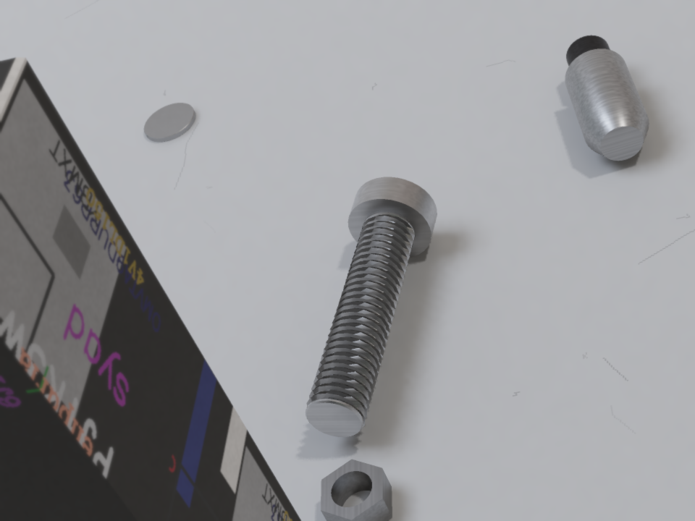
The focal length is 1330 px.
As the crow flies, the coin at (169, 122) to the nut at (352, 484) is 0.192m.
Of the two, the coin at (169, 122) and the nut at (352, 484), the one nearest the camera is the nut.
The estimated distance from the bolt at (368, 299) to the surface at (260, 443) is 0.049m.
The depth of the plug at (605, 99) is 0.385m.
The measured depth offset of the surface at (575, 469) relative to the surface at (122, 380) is 0.130m.
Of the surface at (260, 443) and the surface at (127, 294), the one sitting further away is the surface at (260, 443).
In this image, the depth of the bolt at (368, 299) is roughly 0.359m.
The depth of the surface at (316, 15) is 0.504m.
